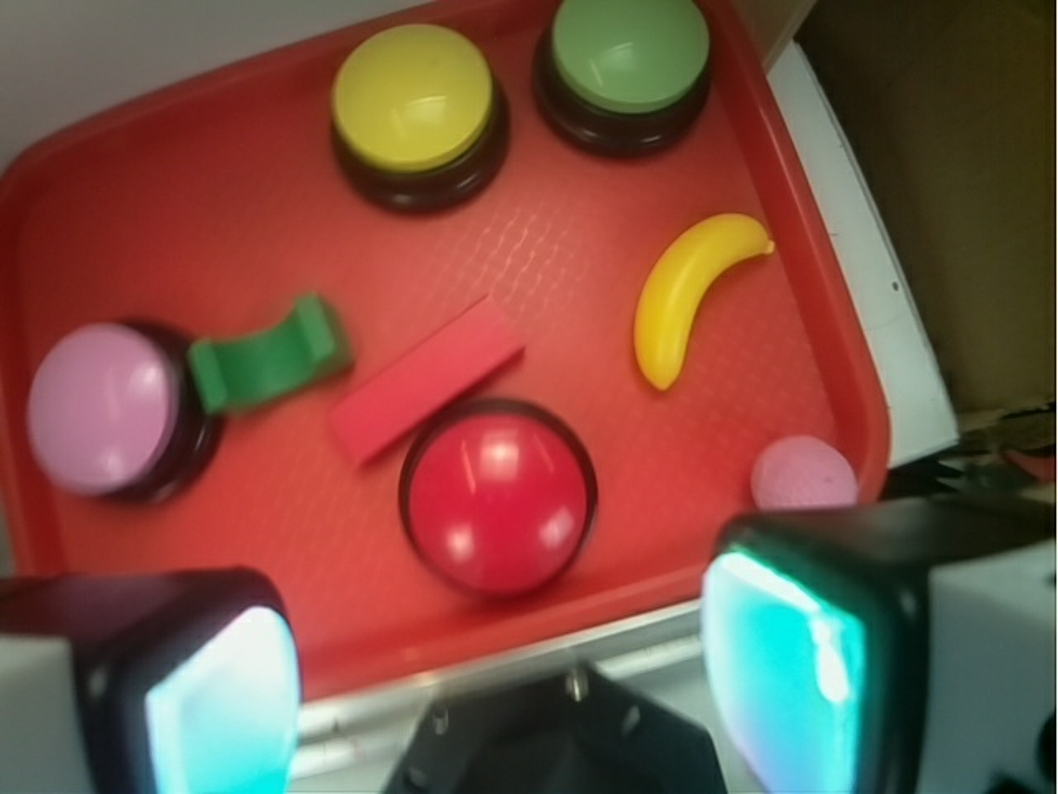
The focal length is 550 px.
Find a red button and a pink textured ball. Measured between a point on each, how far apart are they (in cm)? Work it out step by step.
Red button: pixel (496, 495), depth ≈ 22.5 cm
Pink textured ball: pixel (804, 473), depth ≈ 22.5 cm
Gap across the image ≈ 12.9 cm
Depth gap = 22.5 − 22.5 = 0.0 cm
Straight-line distance = √(gap across the image² + depth gap²) = √(12.9² + 0.0²) = 12.9 cm
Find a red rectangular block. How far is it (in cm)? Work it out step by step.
Location: (427, 382)
Edge pixels: (338, 441), (509, 320)
Apparent span = √((509 − 338)² + (441 − 320)²) = 209 px
Physical span ≈ 9.6 cm
Depth = focal length × physical span / apparent span = 550 × 9.6 / 209 = 25.3 cm
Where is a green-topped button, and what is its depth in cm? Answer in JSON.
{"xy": [630, 71], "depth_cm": 23.8}
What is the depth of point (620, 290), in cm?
26.0
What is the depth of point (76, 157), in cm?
27.2
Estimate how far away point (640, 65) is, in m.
0.238
